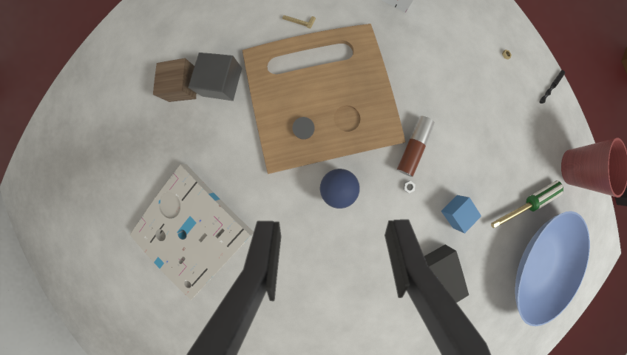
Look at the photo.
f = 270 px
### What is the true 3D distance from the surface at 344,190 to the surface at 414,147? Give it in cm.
9.7

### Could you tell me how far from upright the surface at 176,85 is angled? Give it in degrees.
90

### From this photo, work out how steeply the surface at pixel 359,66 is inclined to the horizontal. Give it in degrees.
0

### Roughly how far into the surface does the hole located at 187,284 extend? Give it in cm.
0.7

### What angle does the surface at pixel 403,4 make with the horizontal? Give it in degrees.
90

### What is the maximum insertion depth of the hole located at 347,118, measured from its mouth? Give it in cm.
0.4

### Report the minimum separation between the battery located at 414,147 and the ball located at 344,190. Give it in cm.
5.0

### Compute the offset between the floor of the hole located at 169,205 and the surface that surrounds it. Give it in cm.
0.4

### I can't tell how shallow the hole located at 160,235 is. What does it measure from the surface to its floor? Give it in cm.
1.1

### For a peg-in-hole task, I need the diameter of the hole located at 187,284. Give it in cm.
1.0

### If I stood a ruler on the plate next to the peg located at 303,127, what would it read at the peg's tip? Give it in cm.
0.7

